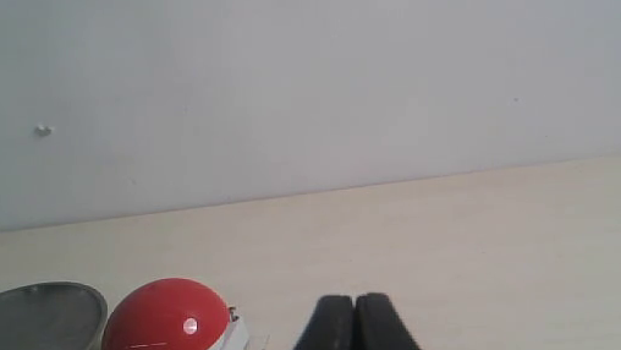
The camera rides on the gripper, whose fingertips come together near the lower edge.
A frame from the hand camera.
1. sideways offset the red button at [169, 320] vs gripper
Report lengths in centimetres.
left by 12.1
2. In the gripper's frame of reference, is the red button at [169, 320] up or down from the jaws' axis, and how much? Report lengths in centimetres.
down by 16.6
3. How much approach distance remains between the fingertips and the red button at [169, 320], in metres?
0.253
